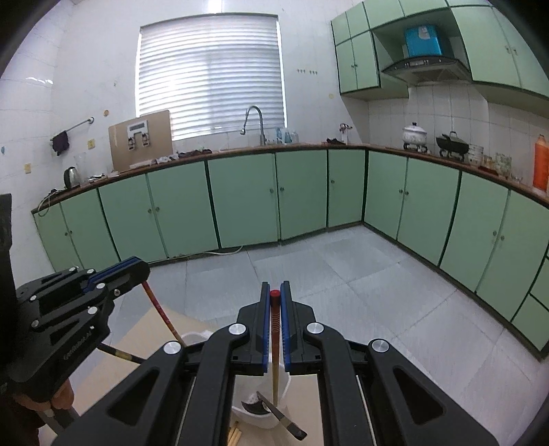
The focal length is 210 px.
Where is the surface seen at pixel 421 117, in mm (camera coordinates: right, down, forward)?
(1403, -1106, 1424)

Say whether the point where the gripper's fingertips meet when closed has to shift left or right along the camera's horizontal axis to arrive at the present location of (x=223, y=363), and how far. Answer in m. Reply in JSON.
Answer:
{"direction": "left", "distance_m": 0.018}

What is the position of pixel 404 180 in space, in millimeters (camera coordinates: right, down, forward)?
(981, -401, 1346)

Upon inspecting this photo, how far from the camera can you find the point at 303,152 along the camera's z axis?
1484 mm

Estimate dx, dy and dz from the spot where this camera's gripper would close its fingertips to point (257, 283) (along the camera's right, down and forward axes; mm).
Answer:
(-108, 276, 1171)

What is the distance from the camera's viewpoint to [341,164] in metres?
1.645

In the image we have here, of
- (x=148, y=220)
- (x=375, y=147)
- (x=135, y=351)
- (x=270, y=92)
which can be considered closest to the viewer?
(x=135, y=351)

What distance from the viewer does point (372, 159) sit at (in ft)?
5.358

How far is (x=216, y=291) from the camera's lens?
123.5cm

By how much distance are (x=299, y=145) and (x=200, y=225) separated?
93.9 cm

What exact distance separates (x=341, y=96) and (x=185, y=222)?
2.062 meters

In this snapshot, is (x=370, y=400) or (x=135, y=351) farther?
(x=135, y=351)

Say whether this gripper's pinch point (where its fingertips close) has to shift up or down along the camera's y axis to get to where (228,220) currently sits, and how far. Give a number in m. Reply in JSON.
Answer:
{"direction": "up", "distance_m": 0.135}

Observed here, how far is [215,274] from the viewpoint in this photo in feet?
4.563

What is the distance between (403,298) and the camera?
104.0 cm

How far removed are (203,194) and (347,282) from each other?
1.121 meters

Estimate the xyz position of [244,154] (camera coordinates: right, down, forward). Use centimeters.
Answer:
(-20.3, -53.9, 136.3)

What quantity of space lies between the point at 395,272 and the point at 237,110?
74.42 inches

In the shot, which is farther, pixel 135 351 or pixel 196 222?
pixel 196 222

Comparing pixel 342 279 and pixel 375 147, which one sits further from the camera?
pixel 375 147

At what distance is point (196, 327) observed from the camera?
1.286 ft

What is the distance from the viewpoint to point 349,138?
7.010 ft

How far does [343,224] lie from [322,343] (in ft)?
6.381

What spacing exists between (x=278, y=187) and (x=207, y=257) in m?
0.775

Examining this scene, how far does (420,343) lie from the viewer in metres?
0.734

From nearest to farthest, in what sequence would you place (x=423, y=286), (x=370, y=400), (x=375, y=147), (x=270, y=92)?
(x=370, y=400), (x=423, y=286), (x=375, y=147), (x=270, y=92)

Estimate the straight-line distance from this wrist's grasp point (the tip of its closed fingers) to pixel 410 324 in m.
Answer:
1.107
